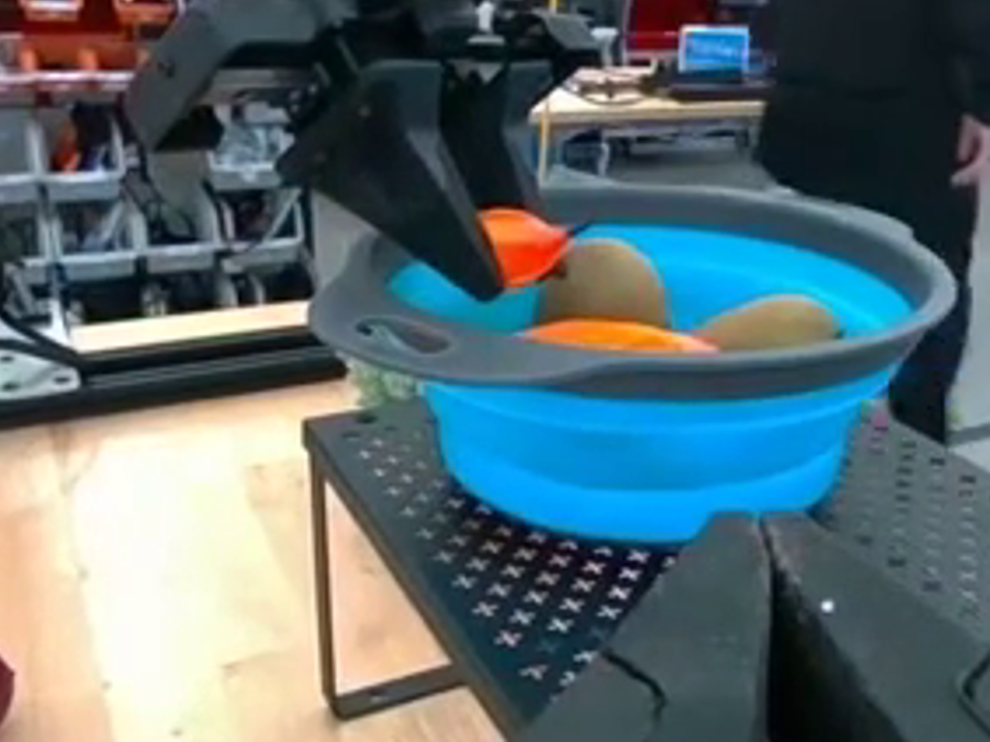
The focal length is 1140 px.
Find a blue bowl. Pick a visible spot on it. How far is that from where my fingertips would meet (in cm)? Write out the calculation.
Where the fingertips would meet: pixel (750, 555), depth ≈ 10.9 cm
Blue bowl: pixel (617, 446), depth ≈ 32.1 cm
Ahead = object depth - fingertip depth = 32.1 - 10.9 = 21.2 cm
Right of the fingertips ≈ -1.7 cm
Down from the fingertips ≈ 0.5 cm
Total distance = sqrt(ahead^2 + right^2 + down^2) = sqrt(21.2^2 + (-1.7)^2 + 0.5^2) = 21.3 cm
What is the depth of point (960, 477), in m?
0.425
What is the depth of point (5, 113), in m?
2.114
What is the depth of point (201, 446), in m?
0.717
